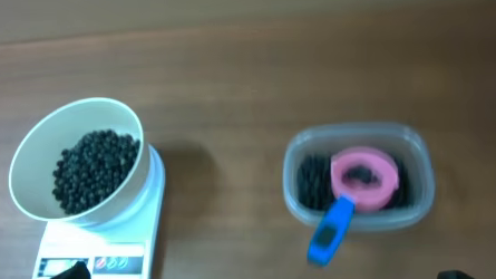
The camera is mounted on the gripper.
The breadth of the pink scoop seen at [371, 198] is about 74 mm.
